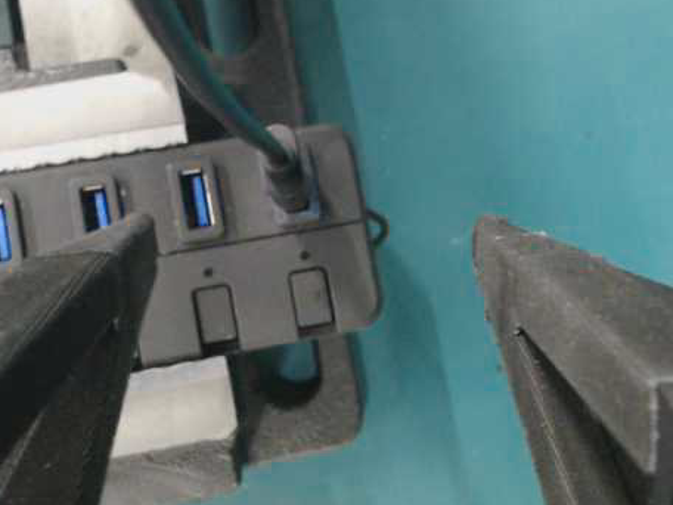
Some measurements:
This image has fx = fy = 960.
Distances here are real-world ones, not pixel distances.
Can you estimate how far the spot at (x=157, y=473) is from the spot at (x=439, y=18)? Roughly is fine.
6 inches
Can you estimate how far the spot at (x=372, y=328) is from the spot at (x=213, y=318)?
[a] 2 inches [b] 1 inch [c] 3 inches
c
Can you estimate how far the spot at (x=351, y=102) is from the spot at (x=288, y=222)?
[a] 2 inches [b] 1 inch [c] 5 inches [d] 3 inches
d
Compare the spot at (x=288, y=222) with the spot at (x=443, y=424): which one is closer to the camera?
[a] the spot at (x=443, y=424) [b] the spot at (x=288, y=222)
b
